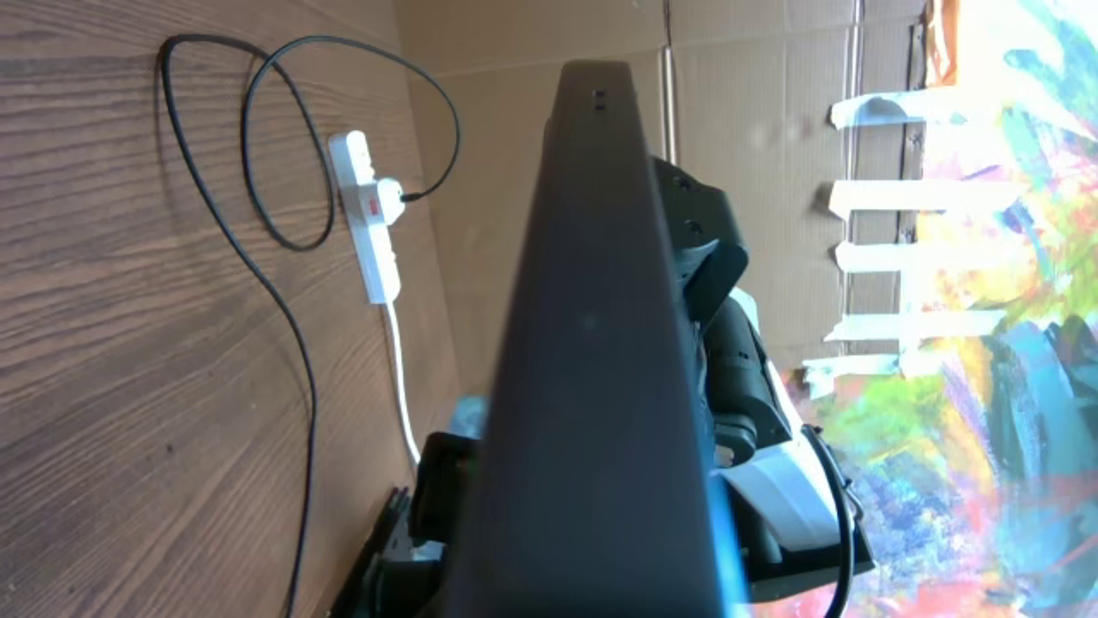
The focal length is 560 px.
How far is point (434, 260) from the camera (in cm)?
101.5
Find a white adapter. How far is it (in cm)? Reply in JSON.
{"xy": [371, 203], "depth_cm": 63.2}
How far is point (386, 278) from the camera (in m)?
0.698
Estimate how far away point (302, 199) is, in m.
0.552
